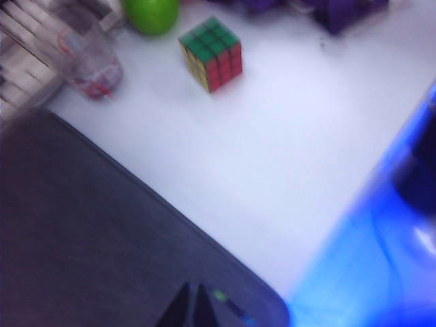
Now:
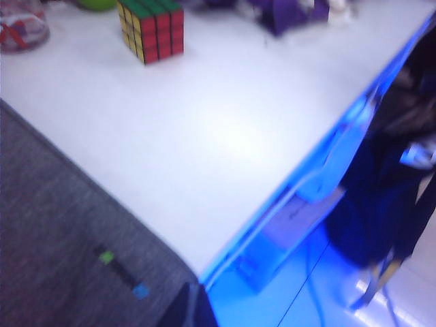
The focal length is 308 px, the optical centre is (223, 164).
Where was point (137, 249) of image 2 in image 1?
[241, 287]
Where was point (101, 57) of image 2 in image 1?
[172, 92]
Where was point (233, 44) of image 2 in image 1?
[289, 53]
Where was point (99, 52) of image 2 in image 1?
[169, 87]
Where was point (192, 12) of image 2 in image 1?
[244, 19]
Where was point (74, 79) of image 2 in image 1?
[155, 120]
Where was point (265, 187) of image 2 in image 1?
[334, 214]
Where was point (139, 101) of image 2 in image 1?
[213, 136]
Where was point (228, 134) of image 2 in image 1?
[296, 161]
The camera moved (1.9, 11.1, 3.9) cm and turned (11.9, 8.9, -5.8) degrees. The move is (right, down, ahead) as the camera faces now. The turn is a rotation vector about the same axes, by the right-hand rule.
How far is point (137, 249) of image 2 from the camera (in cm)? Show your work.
Same point in image 1: (241, 287)
Lens distortion: small
Corrected for the turn = (241, 287) rotated by (-11.9, -8.9, 5.8) degrees = (175, 369)
Parallax in y = 369 − 249 = 120 px
Pixels from centre = 369 − 164 = 205 px
Depth = (focal length × move down − pixels from centre × move ahead) / parallax = (308 × 11.1 − 205 × 3.9) / 120 = (3418.8 − 799.5) / 120 = 2619.3 / 120 = 21.8 cm
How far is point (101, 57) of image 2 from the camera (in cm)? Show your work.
Same point in image 1: (172, 92)
Lens distortion: small
Corrected for the turn = (172, 92) rotated by (-11.9, -8.9, 5.8) degrees = (128, 149)
Parallax in y = 149 − 57 = 92 px
Pixels from centre = 149 − 164 = -15 px
Depth = (focal length × move down − pixels from centre × move ahead) / parallax = (308 × 11.1 − (-15) × 3.9) / 92 = (3418.8 − (-58.5)) / 92 = 3477.3 / 92 = 37.8 cm
